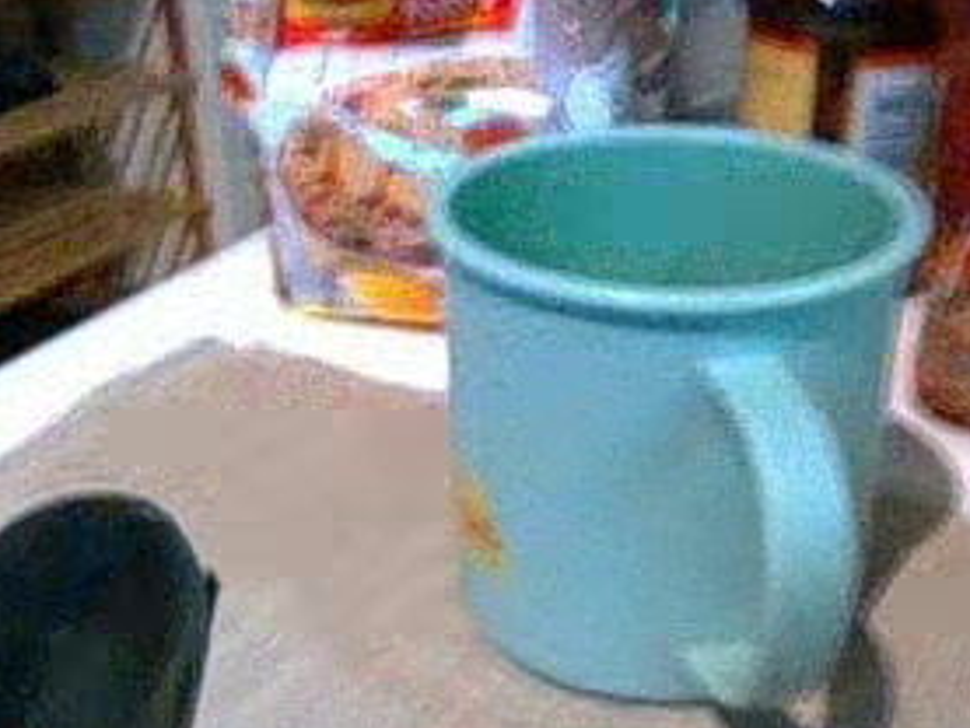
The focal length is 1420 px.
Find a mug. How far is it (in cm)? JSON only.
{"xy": [663, 407], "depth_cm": 21.0}
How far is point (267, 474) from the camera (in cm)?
31.5
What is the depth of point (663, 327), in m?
0.20
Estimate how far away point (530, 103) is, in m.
0.35
